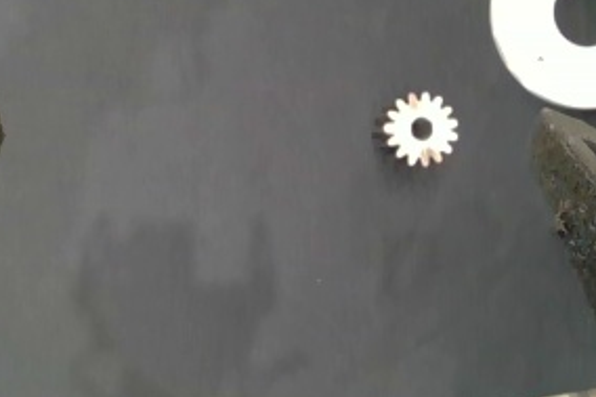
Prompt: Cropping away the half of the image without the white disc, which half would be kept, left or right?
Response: right

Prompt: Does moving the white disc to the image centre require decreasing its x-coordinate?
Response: yes

